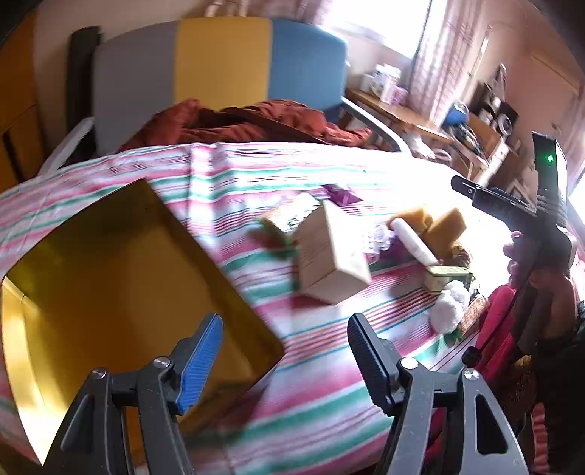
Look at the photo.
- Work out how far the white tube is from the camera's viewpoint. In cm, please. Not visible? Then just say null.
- 27.3 cm
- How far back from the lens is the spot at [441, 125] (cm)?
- 151.5 cm
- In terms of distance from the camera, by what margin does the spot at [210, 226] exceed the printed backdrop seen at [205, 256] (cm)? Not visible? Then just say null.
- null
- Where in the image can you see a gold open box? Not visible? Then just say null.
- [101, 277]
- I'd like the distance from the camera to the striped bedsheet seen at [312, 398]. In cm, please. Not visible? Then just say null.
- 17.7 cm
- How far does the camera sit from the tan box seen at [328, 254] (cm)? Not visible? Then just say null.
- 21.9 cm
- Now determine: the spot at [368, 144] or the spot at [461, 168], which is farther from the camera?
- the spot at [461, 168]
